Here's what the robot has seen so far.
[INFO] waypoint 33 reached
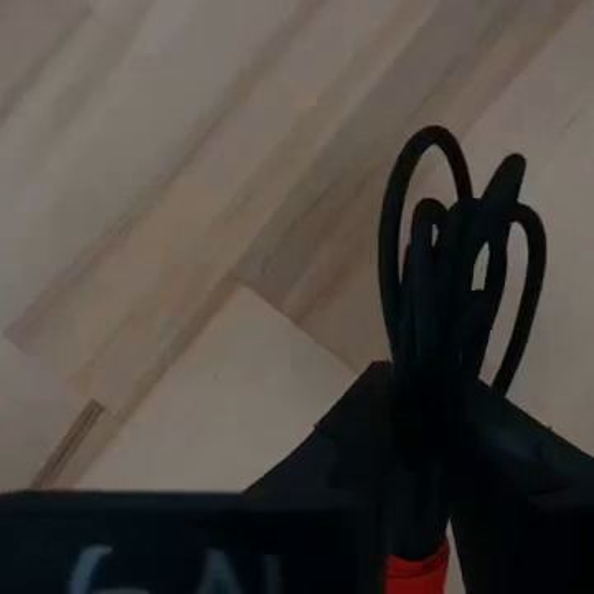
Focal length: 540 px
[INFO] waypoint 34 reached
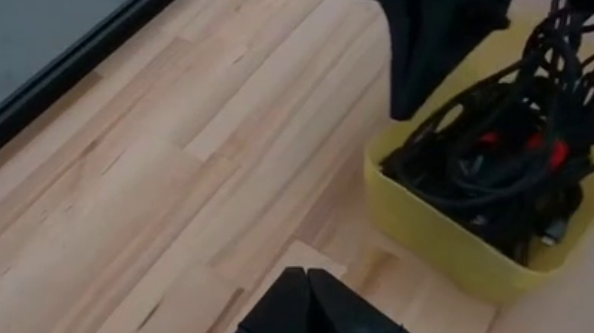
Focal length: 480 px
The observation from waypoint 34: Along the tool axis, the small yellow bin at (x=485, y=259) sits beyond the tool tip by 6.2 inches.
